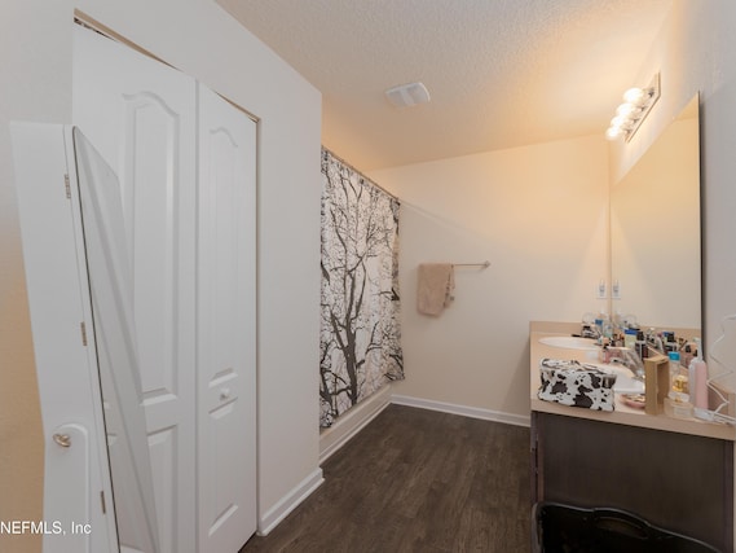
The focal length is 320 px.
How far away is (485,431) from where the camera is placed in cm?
277

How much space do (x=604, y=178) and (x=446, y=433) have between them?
8.19 feet

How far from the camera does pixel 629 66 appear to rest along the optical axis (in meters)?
1.84

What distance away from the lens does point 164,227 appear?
44.8 inches

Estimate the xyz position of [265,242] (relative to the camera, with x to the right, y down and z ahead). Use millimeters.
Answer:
(-517, -169, 1603)

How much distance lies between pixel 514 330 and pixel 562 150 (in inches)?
64.2

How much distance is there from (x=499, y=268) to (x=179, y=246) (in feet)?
8.76

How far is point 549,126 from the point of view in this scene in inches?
100

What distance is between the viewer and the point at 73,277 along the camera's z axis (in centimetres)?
48

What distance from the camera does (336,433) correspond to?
2.43 m

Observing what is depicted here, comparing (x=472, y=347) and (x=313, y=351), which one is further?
(x=472, y=347)

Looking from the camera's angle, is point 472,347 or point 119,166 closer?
point 119,166

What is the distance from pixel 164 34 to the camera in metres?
1.16

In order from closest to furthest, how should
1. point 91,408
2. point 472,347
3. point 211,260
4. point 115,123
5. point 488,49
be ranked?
point 91,408, point 115,123, point 211,260, point 488,49, point 472,347

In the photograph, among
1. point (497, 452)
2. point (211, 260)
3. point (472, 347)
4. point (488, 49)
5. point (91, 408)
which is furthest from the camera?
point (472, 347)

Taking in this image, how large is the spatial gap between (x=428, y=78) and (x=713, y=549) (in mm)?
2336

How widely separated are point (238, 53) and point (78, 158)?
1.31 m

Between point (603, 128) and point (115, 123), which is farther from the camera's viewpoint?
point (603, 128)

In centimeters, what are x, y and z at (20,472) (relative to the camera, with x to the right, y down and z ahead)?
(-87, 49, 78)

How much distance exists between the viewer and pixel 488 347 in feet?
10.0

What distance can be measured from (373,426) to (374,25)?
285 cm

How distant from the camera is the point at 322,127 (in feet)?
8.54

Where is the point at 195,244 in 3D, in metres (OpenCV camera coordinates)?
(-0.67, -0.13, 1.24)
